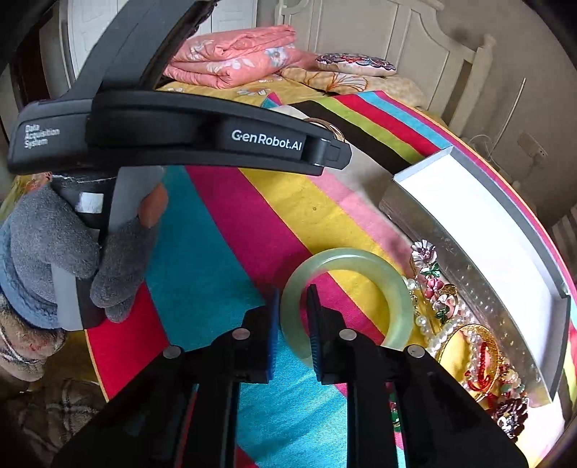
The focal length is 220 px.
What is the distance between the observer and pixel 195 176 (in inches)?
7.34

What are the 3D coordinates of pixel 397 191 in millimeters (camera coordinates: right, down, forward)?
(78, -34, 147)

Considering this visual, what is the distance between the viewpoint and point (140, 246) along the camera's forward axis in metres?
0.092

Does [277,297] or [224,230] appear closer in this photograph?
[277,297]

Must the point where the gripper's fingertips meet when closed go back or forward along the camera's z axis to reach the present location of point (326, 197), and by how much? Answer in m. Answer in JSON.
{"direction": "forward", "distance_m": 0.050}

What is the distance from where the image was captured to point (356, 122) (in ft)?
0.888

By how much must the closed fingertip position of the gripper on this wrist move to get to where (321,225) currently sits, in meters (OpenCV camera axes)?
(0.022, -0.046, 0.034)

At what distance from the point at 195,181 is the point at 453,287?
22.4cm

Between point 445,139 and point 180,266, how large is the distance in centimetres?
43.0

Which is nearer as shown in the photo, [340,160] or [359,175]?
[340,160]

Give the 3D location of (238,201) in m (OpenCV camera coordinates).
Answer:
(-0.041, -0.029, 0.172)

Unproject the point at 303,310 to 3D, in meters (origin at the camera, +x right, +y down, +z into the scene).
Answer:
(0.007, 0.042, 0.125)

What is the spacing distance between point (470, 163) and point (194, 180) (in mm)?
319

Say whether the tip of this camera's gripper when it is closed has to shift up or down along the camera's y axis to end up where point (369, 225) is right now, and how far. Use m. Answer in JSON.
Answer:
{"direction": "up", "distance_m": 0.046}

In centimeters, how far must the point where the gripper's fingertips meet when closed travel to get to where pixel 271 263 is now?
2.8

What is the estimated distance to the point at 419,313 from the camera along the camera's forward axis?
12.2 cm

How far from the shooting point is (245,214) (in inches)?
6.47

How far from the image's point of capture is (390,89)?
68.1 centimetres

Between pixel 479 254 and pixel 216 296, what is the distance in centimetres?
22.6

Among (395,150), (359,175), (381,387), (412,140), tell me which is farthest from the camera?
(412,140)

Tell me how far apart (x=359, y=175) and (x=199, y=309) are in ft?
0.579

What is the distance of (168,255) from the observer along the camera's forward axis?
0.141m

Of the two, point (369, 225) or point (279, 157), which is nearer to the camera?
point (279, 157)

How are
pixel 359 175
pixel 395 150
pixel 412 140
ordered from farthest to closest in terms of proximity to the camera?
pixel 412 140 > pixel 395 150 > pixel 359 175

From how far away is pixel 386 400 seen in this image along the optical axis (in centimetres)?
4.5

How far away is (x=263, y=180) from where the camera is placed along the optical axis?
0.186m

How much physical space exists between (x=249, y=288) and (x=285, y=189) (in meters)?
0.089
